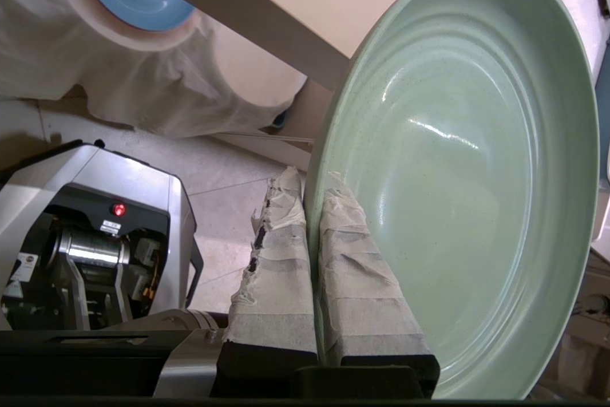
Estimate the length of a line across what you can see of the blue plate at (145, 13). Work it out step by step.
True span: about 12.1 cm
Edges: (112, 13), (191, 13)
Span in the image = 191 - 112 = 79 px
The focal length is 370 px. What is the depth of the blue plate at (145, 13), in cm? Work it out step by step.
Depth = focal length * true span / span in the image = 370 * 12.1 / 79 = 56.7 cm
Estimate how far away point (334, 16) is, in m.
0.288
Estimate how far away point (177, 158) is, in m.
1.187
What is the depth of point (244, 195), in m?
1.382
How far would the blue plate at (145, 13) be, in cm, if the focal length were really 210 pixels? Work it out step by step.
Depth = focal length * true span / span in the image = 210 * 12.1 / 79 = 32.2 cm
